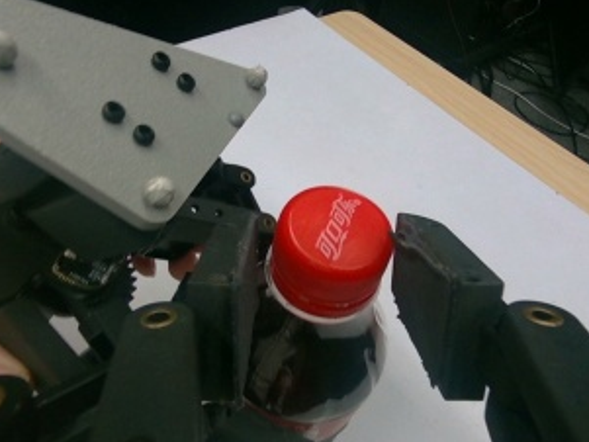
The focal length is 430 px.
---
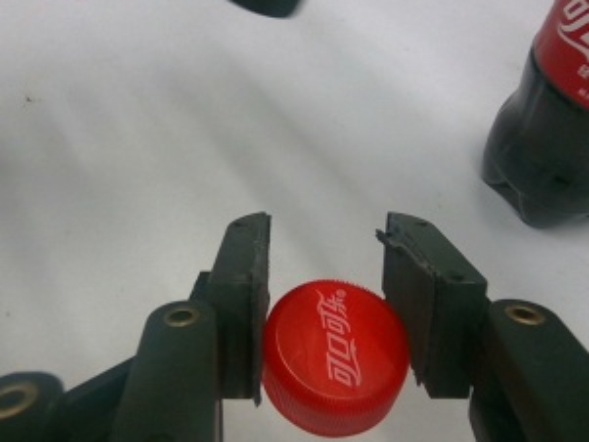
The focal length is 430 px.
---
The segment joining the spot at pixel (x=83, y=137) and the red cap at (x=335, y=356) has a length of 19.9 centimeters.
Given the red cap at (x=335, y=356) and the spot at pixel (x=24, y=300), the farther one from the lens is the spot at pixel (x=24, y=300).
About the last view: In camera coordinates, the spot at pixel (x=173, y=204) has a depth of 19.8 centimeters.
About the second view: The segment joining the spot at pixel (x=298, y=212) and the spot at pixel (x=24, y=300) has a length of 12.2 centimeters.
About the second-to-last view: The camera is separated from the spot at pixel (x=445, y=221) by 37.0 centimeters.
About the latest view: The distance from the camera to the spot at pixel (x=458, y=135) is 21.0 centimeters.
